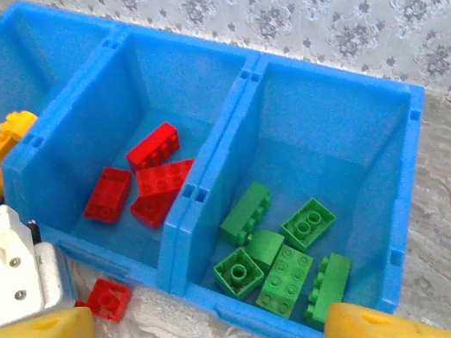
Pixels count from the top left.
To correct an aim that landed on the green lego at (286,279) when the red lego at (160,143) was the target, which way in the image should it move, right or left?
left
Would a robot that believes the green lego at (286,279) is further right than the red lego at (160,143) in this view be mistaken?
no
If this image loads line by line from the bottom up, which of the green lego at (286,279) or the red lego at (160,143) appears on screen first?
the green lego
